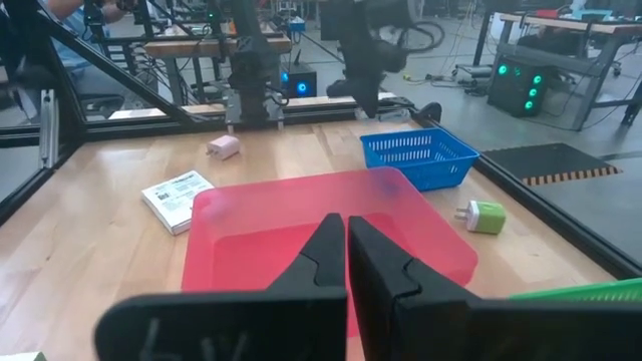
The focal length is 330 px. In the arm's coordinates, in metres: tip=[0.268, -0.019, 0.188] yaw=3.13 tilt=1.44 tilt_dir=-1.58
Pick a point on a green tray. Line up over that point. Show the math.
Green tray: pixel (623, 290)
Where the gripper would land: below the picture
Error right in the picture ≈ 0.250 m
Error up in the picture ≈ 0.116 m
Picture right, in the arm's axes = (cos(yaw), sin(yaw)) = (cos(3.13), sin(3.13)) = (-1.000, 0.012)
Picture up, in the arm's axes = (-sin(yaw), cos(yaw)) = (-0.012, -1.000)
Move = error right · picture right + error up · picture up = 0.250 · (-1.000, 0.012) + 0.116 · (-0.012, -1.000) = (-0.251, -0.113) m
Goal = tip + move = (0.268, -0.019) + (-0.251, -0.113) = (0.017, -0.132) m
Length of the move = √((-0.251)² + (-0.113)²) = 0.275 m
Lined up to begin with (within 0.02 m)? 0.275 ≥ 0.02, so no
